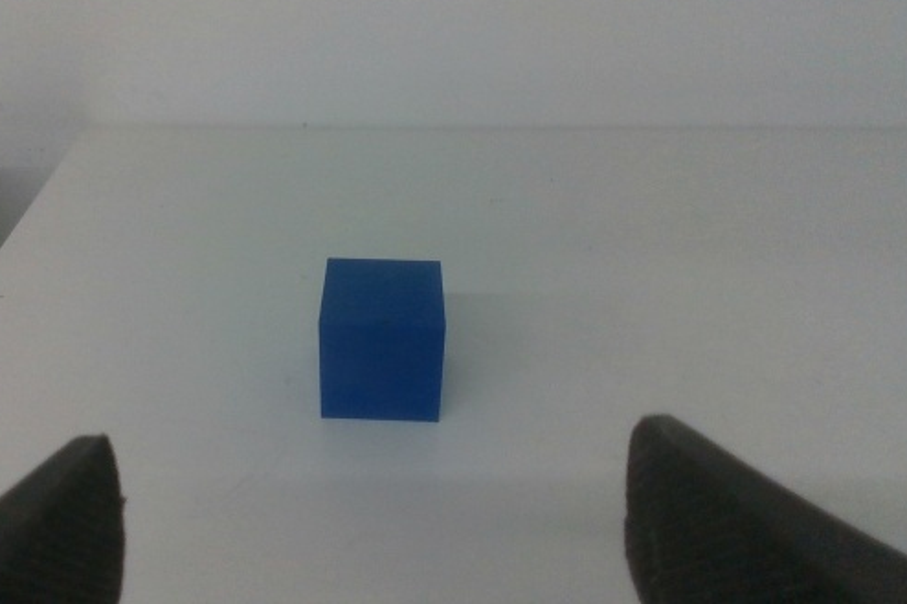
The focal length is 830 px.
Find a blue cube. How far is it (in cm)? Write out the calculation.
Location: (380, 325)
Edge pixels: (380, 418), (384, 262)
Size in pixels = √((384 − 380)² + (418 − 262)²) = 156 px
Actual size ≈ 6.6 cm
Depth = focal length × actual size / size in pixels = 830 × 6.6 / 156 = 35.1 cm
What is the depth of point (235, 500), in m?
0.318
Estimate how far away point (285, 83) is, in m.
0.613
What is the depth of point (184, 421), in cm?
35.5
